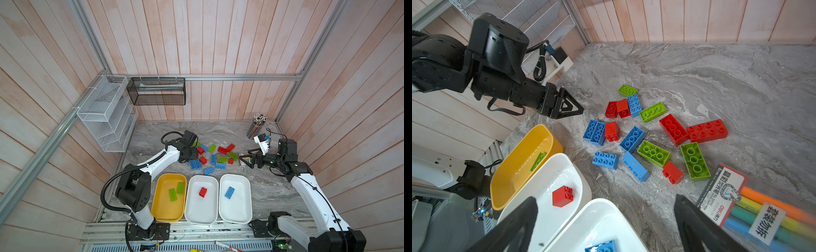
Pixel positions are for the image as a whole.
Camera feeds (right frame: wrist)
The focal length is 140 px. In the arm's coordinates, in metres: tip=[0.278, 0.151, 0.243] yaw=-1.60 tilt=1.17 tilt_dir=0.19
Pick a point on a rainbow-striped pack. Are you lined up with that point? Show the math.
Rainbow-striped pack: at (722, 194)
Spot straight below the gripper: (658, 224)
Error right in the image ≈ 0.112 m
Error up in the image ≈ 0.034 m
Image right, in the arm's axes = (cos(yaw), sin(yaw)) = (cos(-1.60), sin(-1.60)) = (-0.029, -1.000)
Image up, in the arm's axes = (-sin(yaw), cos(yaw)) = (1.000, -0.029)
Move = error right × image right + error up × image up = 0.112 × (-0.029, -1.000) + 0.034 × (1.000, -0.029) = (0.031, -0.113) m
Goal = tip + move = (0.278, 0.151) + (0.031, -0.113) = (0.309, 0.038) m
Length of the move = √(0.031² + (-0.113)²) = 0.117 m
Lined up (within 0.02 m)? 0.117 ≥ 0.02, so no
